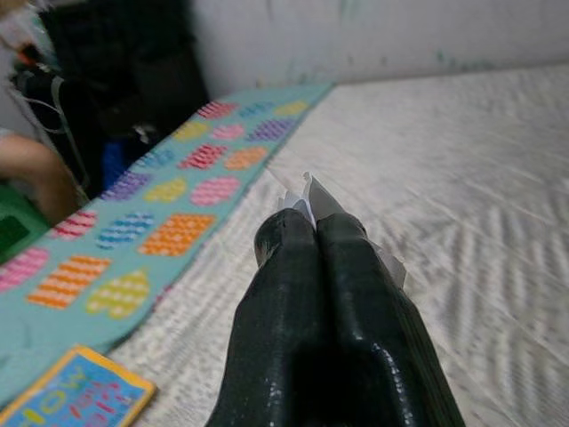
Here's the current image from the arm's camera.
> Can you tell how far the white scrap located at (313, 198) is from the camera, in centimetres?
10.6 centimetres
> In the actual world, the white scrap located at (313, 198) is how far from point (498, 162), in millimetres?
749 millimetres
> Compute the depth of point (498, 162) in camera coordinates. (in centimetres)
72.0 centimetres
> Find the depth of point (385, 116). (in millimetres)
1010 millimetres
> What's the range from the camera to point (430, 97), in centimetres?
105.3 centimetres
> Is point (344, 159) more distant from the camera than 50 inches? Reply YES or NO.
NO
